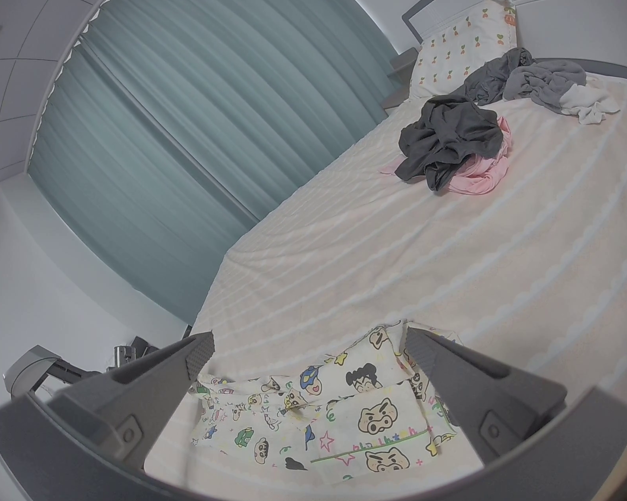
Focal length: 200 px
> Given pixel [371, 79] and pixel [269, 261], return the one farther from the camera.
Pixel [371, 79]
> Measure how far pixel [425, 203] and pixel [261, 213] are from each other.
Around 53.6 inches
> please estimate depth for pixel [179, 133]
Around 45.6 inches
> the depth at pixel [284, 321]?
Around 19.6 inches
